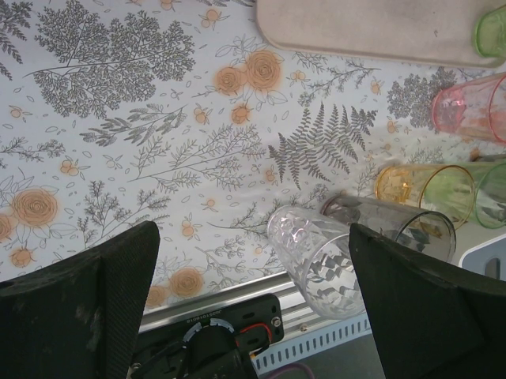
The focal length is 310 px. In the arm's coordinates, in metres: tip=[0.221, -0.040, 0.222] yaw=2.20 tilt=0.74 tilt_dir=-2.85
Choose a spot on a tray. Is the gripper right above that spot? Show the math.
Tray: pixel (429, 31)
Going straight down, the gripper lands at: (199, 174)
Offset right in the image ≈ 0.303 m
Offset up in the image ≈ 0.177 m
Image right, in the arm's axes = (cos(yaw), sin(yaw)) = (cos(2.20), sin(2.20)) = (-0.589, 0.808)
Image up, in the arm's axes = (-sin(yaw), cos(yaw)) = (-0.808, -0.589)
Move = offset right × image right + offset up × image up = 0.303 × (-0.589, 0.808) + 0.177 × (-0.808, -0.589) = (-0.321, 0.141) m
Goal = tip + move = (0.221, -0.040) + (-0.321, 0.141) = (-0.100, 0.101) m
Length of the move = √((-0.321)² + 0.141²) = 0.351 m
Lined up (within 0.02 m)? 0.351 ≥ 0.02, so no
